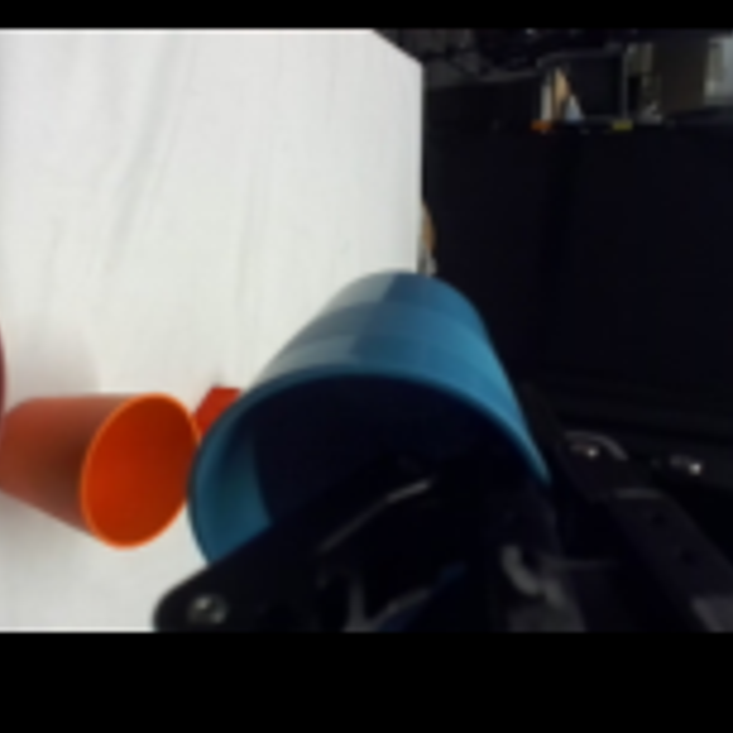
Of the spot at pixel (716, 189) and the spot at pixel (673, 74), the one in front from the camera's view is the spot at pixel (716, 189).
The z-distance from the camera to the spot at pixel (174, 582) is 43.9 cm.
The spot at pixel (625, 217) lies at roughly 114.5 cm from the camera.
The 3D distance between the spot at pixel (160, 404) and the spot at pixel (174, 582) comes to 17.8 cm.
